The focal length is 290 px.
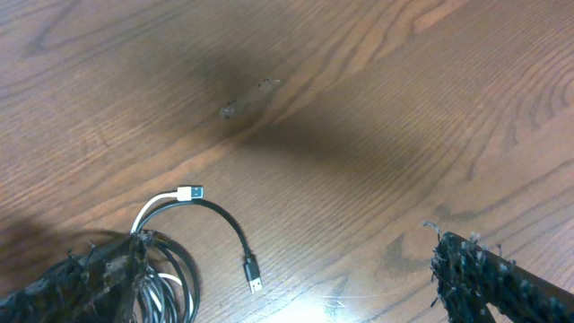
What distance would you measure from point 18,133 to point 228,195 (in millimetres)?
251

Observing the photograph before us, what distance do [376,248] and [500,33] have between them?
12.73 inches

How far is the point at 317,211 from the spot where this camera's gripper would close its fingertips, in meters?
0.227

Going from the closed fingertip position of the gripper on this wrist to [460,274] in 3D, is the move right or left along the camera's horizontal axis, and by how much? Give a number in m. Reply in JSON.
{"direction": "right", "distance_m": 0.051}

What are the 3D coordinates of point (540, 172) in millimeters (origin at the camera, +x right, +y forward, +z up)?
(297, 334, -15)

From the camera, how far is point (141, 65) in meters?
0.350

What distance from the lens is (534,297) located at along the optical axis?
0.064 m

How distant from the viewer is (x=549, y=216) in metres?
0.323

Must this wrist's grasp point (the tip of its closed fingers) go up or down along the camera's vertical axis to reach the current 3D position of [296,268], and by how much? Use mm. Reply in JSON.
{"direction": "down", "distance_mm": 79}

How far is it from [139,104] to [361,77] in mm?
267

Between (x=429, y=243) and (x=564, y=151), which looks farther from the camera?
(x=564, y=151)

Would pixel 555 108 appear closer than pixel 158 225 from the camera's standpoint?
No

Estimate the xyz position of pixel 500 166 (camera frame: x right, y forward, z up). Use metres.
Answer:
(0.250, 0.335, -0.007)

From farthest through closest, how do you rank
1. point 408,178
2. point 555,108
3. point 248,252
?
point 555,108 → point 408,178 → point 248,252

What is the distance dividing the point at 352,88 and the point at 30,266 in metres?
0.400

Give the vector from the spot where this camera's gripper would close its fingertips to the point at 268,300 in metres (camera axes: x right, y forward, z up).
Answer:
(-0.016, 0.202, -0.108)

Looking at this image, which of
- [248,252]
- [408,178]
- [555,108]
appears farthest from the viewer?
[555,108]

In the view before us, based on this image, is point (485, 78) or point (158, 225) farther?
point (485, 78)

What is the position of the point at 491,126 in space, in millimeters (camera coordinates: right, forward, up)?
(249, 345, 40)

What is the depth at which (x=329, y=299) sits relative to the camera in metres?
0.298

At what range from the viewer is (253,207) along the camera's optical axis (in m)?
0.317

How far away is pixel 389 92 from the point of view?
351mm

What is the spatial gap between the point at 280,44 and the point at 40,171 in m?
0.310

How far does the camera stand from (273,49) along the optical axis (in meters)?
0.360

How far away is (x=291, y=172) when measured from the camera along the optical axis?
32.7 cm

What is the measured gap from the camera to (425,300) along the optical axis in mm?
301

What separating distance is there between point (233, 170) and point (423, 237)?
0.724 feet
